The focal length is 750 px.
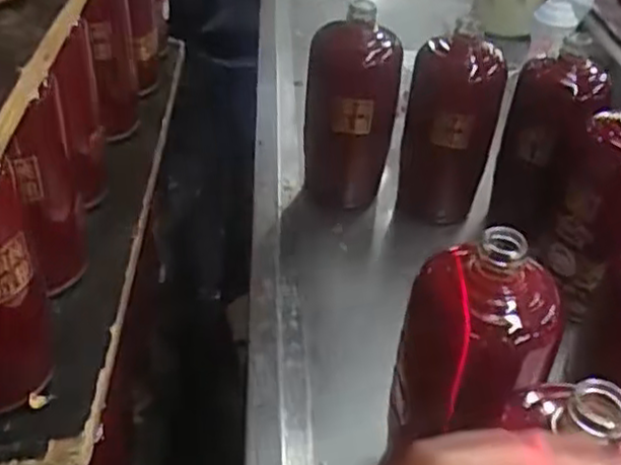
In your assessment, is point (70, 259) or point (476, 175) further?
point (476, 175)

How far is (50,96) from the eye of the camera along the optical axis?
0.490 m

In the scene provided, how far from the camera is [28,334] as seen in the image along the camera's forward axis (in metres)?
0.508

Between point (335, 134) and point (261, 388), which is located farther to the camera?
point (335, 134)

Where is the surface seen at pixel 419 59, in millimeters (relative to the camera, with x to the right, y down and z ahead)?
(102, -161, 687)

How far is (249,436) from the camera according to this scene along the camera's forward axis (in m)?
0.503

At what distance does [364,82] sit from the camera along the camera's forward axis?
669 millimetres

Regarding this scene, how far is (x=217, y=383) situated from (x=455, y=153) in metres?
0.371

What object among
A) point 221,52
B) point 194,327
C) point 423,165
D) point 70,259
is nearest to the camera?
point 70,259

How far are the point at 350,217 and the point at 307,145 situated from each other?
3.30 inches

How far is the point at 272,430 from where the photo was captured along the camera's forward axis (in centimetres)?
50.3

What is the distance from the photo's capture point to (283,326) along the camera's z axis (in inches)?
22.88

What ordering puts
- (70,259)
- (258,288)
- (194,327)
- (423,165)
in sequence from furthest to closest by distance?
(194,327) → (423,165) → (258,288) → (70,259)

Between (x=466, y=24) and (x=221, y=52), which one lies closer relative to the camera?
(x=466, y=24)

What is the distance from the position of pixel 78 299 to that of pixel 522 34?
2.687ft

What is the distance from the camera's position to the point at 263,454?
487 mm

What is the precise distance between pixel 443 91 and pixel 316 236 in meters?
0.175

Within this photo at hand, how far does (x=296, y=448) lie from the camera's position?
19.29 inches

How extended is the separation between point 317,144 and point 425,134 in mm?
112

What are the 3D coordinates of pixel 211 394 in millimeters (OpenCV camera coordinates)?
(-107, 178, 830)

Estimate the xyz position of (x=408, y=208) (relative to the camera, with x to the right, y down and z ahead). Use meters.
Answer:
(0.097, -0.024, 0.731)

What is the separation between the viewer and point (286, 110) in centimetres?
94.7

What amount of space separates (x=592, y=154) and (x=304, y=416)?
29.2 centimetres
